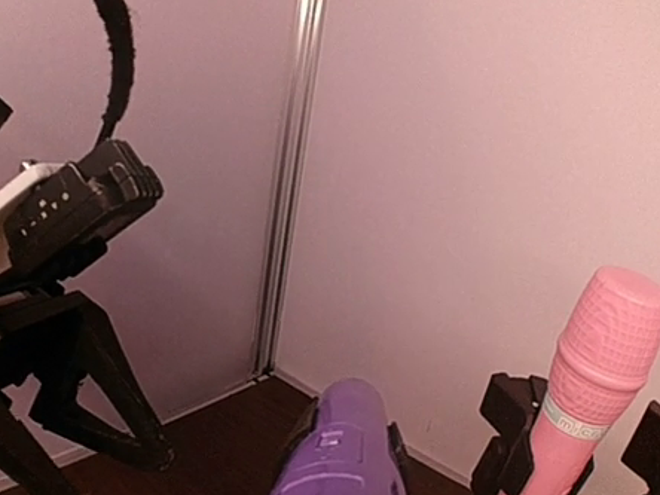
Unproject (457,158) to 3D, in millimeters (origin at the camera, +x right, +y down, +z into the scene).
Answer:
(158, -111, 608)

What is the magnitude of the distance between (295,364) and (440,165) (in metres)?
0.412

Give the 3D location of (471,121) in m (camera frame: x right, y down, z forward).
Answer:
(0.174, -0.154, 0.588)

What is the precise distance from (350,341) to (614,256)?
40.1 cm

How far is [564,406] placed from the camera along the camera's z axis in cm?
19.3

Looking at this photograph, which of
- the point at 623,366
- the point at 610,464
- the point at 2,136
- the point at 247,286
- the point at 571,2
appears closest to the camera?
the point at 623,366

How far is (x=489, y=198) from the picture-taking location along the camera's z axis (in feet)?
1.938

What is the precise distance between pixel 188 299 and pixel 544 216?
480 millimetres

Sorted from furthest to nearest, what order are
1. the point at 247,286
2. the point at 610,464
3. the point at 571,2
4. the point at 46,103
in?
the point at 247,286 → the point at 610,464 → the point at 571,2 → the point at 46,103

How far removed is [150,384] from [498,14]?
2.205ft

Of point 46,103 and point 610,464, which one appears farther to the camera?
point 610,464

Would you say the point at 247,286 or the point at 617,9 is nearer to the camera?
the point at 617,9

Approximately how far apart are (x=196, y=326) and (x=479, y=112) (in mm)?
485

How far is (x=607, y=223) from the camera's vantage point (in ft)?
1.659

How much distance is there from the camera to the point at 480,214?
0.601 m

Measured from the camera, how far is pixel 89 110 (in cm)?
47.9

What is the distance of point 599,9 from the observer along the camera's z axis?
46.8cm

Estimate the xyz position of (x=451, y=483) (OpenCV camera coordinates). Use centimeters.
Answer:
(16.8, 31.3, 61.4)

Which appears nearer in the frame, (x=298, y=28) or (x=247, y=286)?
(x=298, y=28)

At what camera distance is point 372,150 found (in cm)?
68.0

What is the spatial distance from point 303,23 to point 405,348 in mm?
486

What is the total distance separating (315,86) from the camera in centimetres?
72.0

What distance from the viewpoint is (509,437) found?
24.8cm
